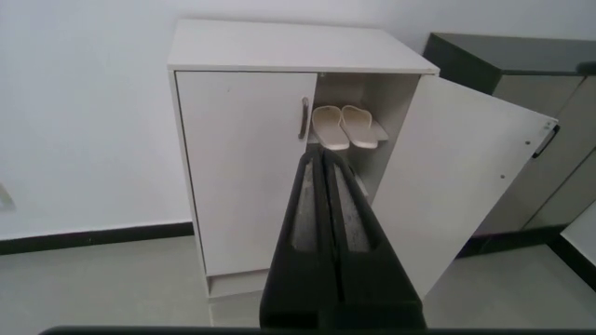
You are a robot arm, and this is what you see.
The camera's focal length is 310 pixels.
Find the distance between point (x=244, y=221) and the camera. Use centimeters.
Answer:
78.4
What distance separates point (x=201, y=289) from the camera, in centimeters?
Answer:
104.9
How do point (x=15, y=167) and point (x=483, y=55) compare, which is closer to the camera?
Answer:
point (x=483, y=55)
